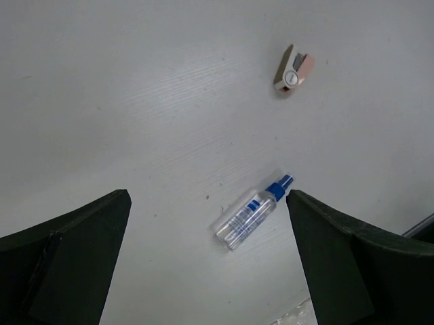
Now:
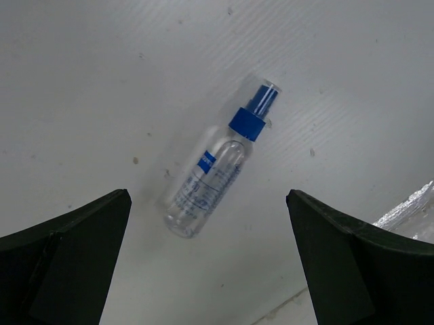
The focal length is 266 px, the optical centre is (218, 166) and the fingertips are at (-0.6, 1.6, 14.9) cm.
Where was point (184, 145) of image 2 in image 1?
[236, 195]
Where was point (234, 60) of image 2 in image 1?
[272, 159]
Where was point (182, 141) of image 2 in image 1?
[236, 193]
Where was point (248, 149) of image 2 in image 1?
[275, 204]
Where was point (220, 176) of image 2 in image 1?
[253, 218]
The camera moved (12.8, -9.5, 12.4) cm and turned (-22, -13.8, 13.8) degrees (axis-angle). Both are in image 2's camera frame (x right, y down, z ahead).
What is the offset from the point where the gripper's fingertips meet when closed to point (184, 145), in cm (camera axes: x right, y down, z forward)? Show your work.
Match in image 1: (236, 195)
Lens distortion: small
Corrected for the turn = (236, 195) rotated by (22, 13.8, -13.8) degrees = (299, 76)
Parallax in x = 299 − 184 = 115 px
Pixels from centre = 299 − 218 = 81 px
Depth = (focal length × move right − pixels from centre × move ahead) / parallax = (266 × 12.8 − 81 × 12.4) / 115 = (3404.8 − 1004.4) / 115 = 2400.4 / 115 = 20.9 cm
Right of the camera = (x − centre x) × depth / focal length = (184 − 218) × 20.9 / 266 = -2.7 cm
Down from the camera = (y − centre y) × depth / focal length = (145 − 166) × 20.9 / 266 = -1.6 cm
Offset = (right, down, depth) − fingertips = (-2.7, -1.6, 20.9) − (-0.6, 1.6, 14.9) = (-2.1, -3.2, 6.0) cm
Between the fingers? no
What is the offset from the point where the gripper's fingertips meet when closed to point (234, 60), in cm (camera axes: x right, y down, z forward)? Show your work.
Match in image 1: (272, 159)
Lens distortion: small
Corrected for the turn = (272, 159) rotated by (22, 13.8, -13.8) degrees = (336, 20)
Parallax in x = 336 − 234 = 102 px
Pixels from centre = 336 − 218 = 118 px
Depth = (focal length × move right − pixels from centre × move ahead) / parallax = (266 × 12.8 − 118 × 12.4) / 102 = (3404.8 − 1463.2) / 102 = 1941.6 / 102 = 19.0 cm
Right of the camera = (x − centre x) × depth / focal length = (234 − 218) × 19.0 / 266 = 1.1 cm
Down from the camera = (y − centre y) × depth / focal length = (60 − 166) × 19.0 / 266 = -7.6 cm
Offset = (right, down, depth) − fingertips = (1.1, -7.6, 19.0) − (-0.6, 1.6, 14.9) = (1.7, -9.2, 4.1) cm
Between the fingers? no
